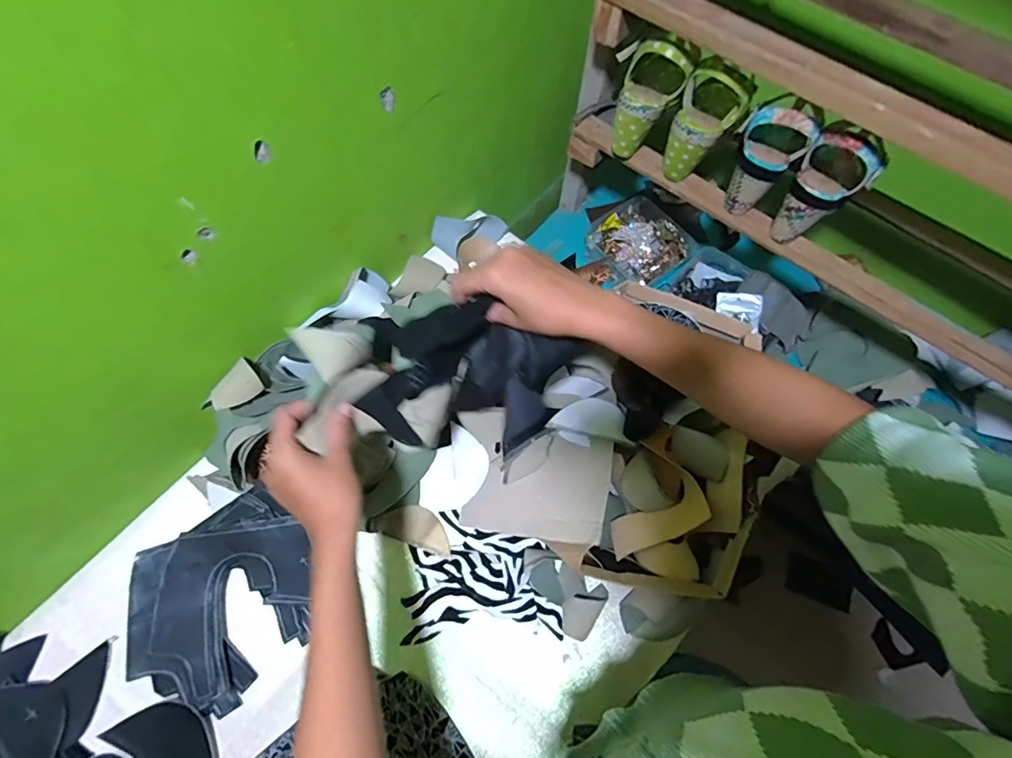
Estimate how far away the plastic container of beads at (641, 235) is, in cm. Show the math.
Opposite edges: (604, 213), (664, 274)
True size ≈ 15.9 cm
Size in pixels = √((664 - 604)² + (274 - 213)²) = 86 px
Focal length ≈ 470 px
Depth = focal length × true size / size in pixels = 470 × 15.9 / 86 = 86.9 cm
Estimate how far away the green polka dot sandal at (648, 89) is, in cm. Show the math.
Opposite edges: (689, 45), (612, 144)
True size ≈ 17.0 cm
Size in pixels = √((689 - 612)² + (144 - 45)²) = 125 px
Depth = focal length × true size / size in pixels = 470 × 17.0 / 125 = 63.9 cm
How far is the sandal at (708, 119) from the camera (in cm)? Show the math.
Opposite edges: (735, 68), (668, 180)
True size ≈ 17.3 cm
Size in pixels = √((735 - 668)² + (180 - 68)²) = 131 px
Depth = focal length × true size / size in pixels = 470 × 17.3 / 131 = 62.1 cm
